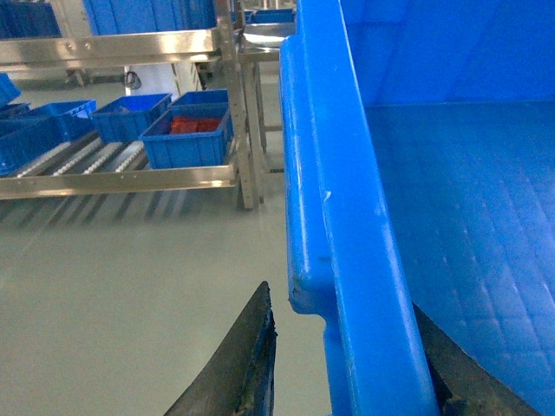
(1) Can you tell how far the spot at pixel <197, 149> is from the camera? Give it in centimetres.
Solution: 143.5 centimetres
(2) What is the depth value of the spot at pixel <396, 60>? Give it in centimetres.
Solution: 26.1 centimetres
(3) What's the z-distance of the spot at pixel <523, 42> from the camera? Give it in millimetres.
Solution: 263 millimetres
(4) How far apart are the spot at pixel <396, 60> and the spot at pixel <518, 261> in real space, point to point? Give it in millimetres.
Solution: 170 millimetres
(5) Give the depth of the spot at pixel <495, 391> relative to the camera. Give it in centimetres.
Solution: 6.3 centimetres
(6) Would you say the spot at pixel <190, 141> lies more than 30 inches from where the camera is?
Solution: Yes
